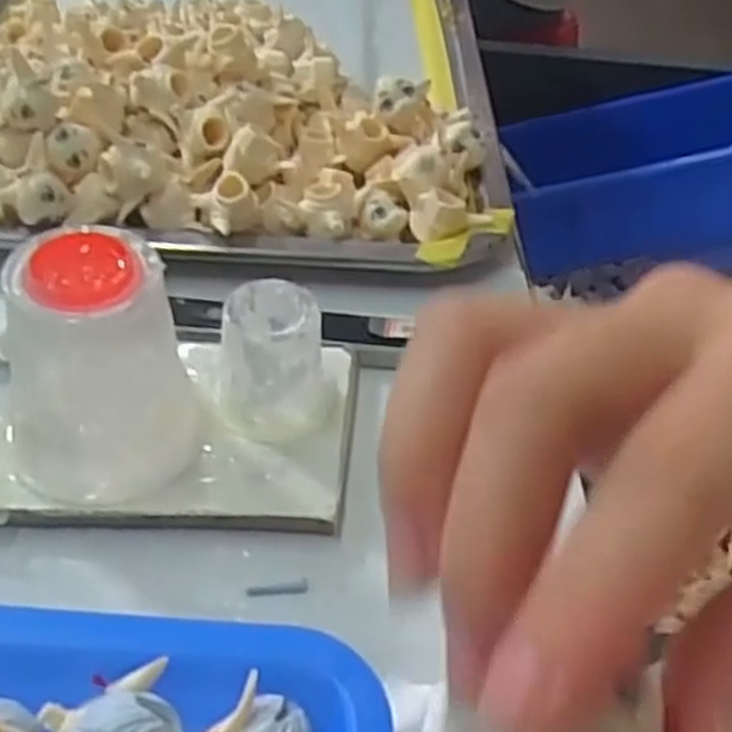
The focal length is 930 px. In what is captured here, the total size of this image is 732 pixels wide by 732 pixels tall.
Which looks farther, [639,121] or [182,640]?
[639,121]

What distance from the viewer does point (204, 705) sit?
20.1cm

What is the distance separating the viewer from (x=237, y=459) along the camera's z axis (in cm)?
26.9

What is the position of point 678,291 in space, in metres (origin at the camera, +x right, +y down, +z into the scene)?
(0.053, -0.013, 0.158)

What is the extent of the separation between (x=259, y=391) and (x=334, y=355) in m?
0.044

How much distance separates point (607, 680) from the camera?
0.121 m

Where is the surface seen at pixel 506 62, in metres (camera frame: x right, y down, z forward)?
(0.120, -0.259, 0.793)

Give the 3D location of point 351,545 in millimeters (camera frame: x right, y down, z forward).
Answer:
(-4, 51, 265)

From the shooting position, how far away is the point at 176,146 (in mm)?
358

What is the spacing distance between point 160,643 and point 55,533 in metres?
0.070

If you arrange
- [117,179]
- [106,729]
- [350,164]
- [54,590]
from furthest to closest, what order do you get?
[350,164], [117,179], [54,590], [106,729]

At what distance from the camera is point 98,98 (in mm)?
344

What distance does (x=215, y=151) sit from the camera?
14.09 inches

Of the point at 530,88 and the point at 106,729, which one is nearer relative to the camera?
the point at 106,729

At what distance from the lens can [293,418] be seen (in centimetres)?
28.2

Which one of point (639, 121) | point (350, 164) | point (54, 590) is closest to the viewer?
point (54, 590)

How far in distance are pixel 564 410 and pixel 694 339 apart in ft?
0.091

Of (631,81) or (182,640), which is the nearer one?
(182,640)

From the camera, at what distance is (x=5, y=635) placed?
197mm

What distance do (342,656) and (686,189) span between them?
0.472 meters

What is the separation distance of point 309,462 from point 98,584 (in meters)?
0.068

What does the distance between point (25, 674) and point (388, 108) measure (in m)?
0.258

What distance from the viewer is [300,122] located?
389mm
